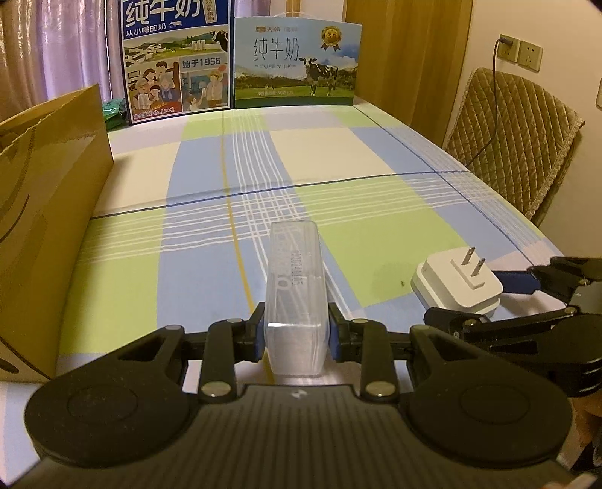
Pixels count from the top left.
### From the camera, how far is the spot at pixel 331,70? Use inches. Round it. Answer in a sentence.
The range from the camera to the spot at pixel 331,70 is 21 inches.

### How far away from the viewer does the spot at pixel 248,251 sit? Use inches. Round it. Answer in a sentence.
The camera sees the spot at pixel 248,251 at a depth of 9 inches.

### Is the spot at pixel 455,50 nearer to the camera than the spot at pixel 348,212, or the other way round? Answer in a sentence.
The spot at pixel 348,212 and the spot at pixel 455,50 differ in depth, and the closer of them is the spot at pixel 348,212.

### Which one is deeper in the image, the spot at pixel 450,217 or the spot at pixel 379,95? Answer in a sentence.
From the camera's viewpoint, the farther of the spot at pixel 379,95 and the spot at pixel 450,217 is the spot at pixel 379,95.

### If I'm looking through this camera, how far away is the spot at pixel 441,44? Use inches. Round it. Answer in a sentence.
The spot at pixel 441,44 is at a depth of 26 inches.

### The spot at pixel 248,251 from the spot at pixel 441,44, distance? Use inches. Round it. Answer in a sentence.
distance from the spot at pixel 248,251 to the spot at pixel 441,44 is roughly 37 inches

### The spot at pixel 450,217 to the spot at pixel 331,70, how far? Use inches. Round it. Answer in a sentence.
The direct distance between the spot at pixel 450,217 and the spot at pixel 331,70 works out to 17 inches.

